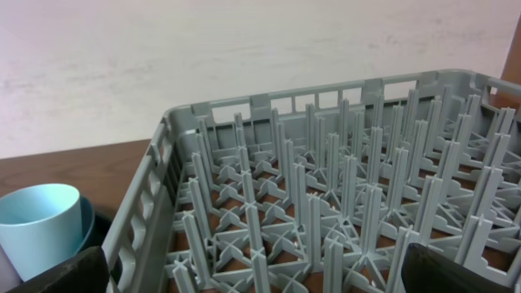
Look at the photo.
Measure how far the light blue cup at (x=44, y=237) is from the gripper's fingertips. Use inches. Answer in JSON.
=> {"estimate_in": 10.1}
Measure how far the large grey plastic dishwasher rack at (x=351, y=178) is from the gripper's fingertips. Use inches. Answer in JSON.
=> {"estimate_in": 9.8}
